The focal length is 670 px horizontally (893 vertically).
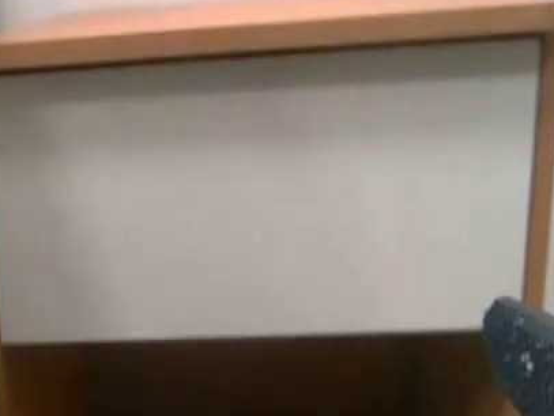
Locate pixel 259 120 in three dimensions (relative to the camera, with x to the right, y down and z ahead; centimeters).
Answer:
(-1.3, -4.3, 45.0)

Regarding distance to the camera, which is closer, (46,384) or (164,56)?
(164,56)

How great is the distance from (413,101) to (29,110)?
0.256 meters

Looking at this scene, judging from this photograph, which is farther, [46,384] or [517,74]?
[46,384]

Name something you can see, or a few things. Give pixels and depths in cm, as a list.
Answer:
- table (257, 182): 45.8 cm

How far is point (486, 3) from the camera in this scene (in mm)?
437

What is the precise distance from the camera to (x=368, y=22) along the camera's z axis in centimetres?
43.3

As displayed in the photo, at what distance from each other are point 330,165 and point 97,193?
16.0 cm

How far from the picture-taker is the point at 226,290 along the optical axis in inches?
18.57

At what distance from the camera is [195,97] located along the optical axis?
44.4cm

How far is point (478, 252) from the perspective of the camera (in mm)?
478

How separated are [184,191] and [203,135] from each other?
32 millimetres

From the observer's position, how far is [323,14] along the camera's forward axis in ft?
1.450

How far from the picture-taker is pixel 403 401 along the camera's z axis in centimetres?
82.6

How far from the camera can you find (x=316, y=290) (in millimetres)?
476

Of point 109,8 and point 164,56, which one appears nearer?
point 164,56

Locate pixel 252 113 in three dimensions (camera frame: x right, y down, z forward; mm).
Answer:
(-18, -47, 448)

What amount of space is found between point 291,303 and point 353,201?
68 millimetres
